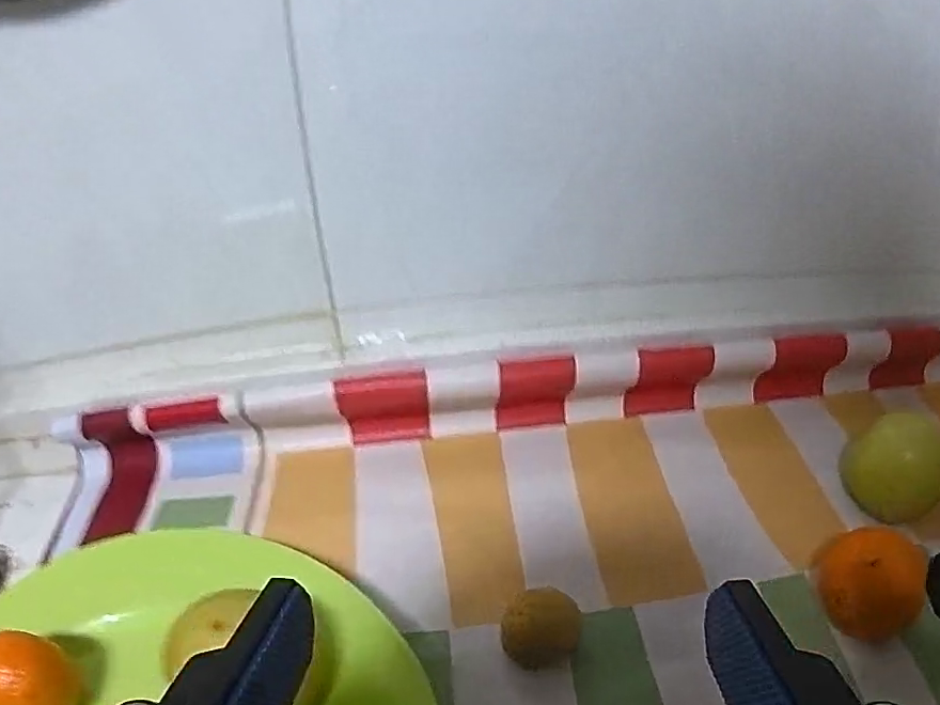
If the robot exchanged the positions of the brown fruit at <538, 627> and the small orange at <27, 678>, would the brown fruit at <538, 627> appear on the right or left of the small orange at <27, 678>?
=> left
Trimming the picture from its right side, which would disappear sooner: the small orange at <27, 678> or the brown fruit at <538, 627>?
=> the brown fruit
